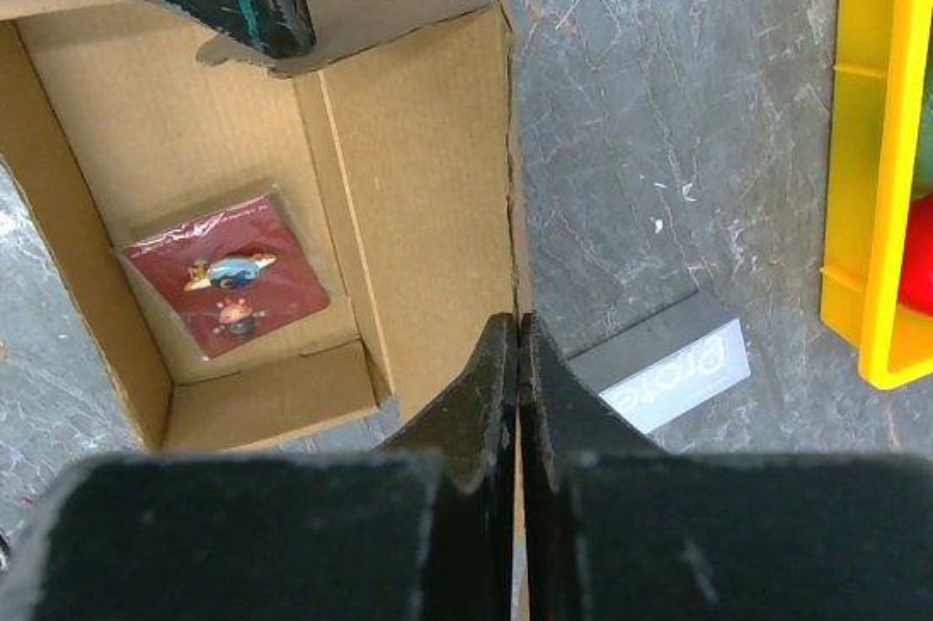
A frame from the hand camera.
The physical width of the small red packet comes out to 6 cm.
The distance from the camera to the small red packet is 28 cm.
